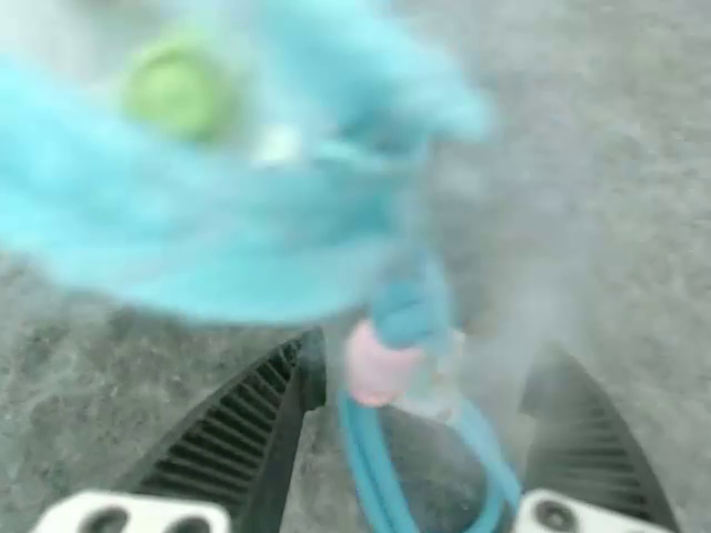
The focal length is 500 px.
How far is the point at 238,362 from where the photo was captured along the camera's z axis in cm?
17.5

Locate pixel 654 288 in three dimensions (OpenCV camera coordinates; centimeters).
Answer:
(11.1, 0.8, 19.3)

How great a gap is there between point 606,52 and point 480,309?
0.15 m

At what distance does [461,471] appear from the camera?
6.53 inches

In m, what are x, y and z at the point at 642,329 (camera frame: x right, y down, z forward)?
(0.103, 0.023, 0.186)

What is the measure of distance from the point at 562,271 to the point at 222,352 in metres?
0.13

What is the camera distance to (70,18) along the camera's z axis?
0.747ft

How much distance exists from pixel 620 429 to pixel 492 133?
0.489ft

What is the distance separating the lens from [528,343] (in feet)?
0.60

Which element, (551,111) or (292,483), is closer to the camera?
(292,483)

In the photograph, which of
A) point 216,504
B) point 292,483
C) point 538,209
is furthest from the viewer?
point 538,209

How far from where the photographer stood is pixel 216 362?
0.17 meters

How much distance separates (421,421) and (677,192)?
0.14 metres

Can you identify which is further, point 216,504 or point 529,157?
point 529,157

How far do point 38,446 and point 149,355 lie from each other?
1.72 inches

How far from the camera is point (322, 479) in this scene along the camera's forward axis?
0.16 metres

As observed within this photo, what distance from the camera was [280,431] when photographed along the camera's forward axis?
0.332 ft

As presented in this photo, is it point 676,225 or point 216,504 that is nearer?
point 216,504

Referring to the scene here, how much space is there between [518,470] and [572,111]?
0.15 meters

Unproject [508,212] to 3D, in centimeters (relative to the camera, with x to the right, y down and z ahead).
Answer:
(5.7, -2.2, 20.1)

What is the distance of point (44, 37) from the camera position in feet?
0.74

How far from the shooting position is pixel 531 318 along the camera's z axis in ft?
0.61

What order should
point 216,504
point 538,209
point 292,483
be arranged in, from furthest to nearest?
point 538,209 > point 292,483 > point 216,504
